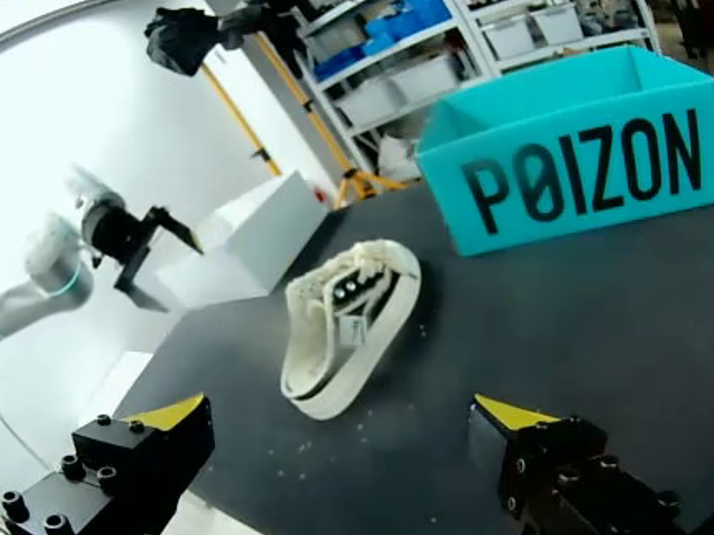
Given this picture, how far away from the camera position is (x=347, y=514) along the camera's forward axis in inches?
9.91

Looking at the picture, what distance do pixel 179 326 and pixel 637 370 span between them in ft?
3.078

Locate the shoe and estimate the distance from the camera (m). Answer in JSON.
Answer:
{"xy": [349, 319], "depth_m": 0.372}

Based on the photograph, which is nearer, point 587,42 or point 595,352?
point 595,352

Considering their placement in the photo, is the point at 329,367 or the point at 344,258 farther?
the point at 344,258

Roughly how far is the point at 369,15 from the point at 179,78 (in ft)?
4.660

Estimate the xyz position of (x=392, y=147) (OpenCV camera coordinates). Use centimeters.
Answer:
(28.0, -93.3, 260.4)

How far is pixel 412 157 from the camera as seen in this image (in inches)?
101.00

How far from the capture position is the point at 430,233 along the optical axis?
21.46 inches

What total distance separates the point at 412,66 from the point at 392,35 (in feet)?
0.811

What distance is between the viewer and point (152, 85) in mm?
1652

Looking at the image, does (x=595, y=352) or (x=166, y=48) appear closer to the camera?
(x=595, y=352)

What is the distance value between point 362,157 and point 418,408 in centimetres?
255.4

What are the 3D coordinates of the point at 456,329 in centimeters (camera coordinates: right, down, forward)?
(10.9, 6.7, 36.6)

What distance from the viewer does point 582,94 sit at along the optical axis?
0.463 metres

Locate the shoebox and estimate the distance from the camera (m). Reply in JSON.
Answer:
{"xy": [572, 170], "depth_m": 0.322}

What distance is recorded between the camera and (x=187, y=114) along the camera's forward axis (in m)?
1.845

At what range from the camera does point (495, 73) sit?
1791mm

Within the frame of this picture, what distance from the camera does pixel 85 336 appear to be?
126.0 centimetres
